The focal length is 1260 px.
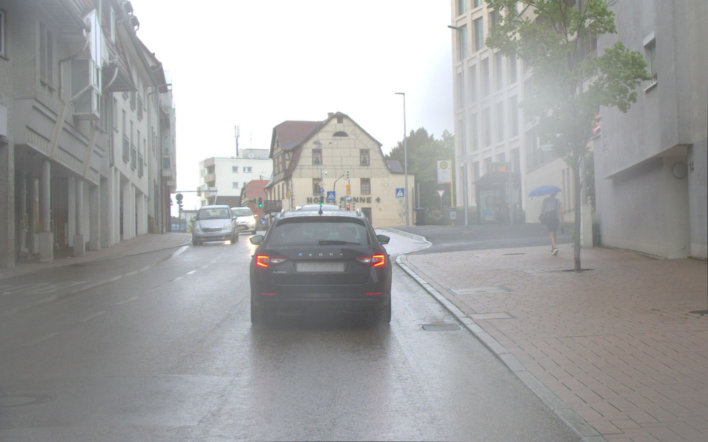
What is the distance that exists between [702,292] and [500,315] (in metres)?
3.84

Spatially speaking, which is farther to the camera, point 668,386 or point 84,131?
point 84,131

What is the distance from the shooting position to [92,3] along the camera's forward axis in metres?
39.3

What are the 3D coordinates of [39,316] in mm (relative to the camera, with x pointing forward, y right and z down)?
(18657, -4608, 1461)

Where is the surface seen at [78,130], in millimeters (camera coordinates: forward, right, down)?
(39372, -8515, -2647)

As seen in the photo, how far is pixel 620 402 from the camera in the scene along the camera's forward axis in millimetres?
9847

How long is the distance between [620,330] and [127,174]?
39514 mm

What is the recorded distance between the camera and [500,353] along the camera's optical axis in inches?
517

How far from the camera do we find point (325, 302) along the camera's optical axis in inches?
579

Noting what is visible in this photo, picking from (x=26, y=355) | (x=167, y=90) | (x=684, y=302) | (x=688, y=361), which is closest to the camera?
(x=688, y=361)

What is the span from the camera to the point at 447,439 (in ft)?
27.3

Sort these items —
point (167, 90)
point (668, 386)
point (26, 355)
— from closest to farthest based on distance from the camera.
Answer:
point (668, 386), point (26, 355), point (167, 90)

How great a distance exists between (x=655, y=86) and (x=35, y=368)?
20.0 meters

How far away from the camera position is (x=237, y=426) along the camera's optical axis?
28.7 feet

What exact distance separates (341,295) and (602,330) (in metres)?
3.07

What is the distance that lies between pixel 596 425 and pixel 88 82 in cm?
3477

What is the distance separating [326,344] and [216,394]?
3.93m

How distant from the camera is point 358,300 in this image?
14786 mm

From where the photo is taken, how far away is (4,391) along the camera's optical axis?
1076cm

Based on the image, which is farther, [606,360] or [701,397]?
[606,360]

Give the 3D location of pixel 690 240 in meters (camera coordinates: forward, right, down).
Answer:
(28.41, 7.61, 0.54)

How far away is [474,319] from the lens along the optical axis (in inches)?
658
